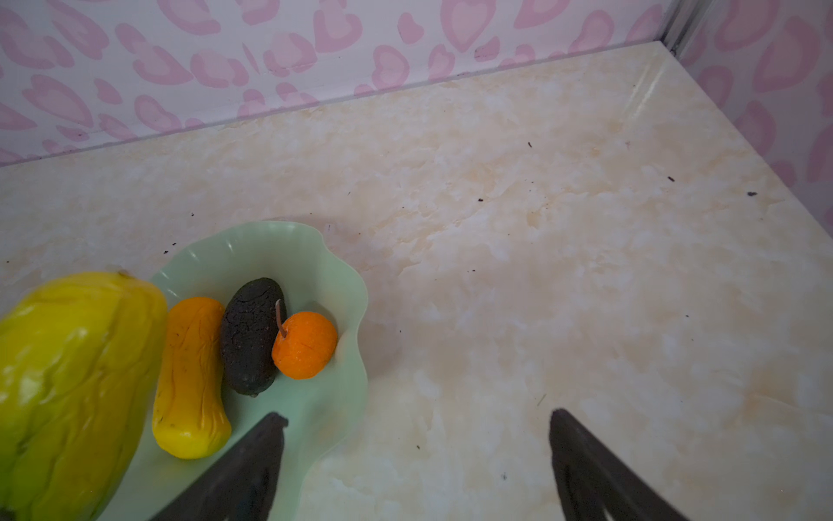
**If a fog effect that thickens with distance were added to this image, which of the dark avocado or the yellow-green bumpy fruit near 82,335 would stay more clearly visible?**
The yellow-green bumpy fruit

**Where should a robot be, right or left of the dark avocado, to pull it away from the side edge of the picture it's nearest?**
Right

